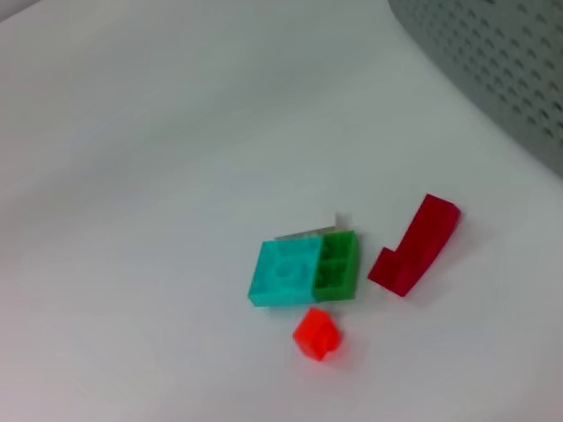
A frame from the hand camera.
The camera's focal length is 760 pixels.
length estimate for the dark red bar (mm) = 48
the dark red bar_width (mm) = 17
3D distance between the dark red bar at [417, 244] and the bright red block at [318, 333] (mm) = 57
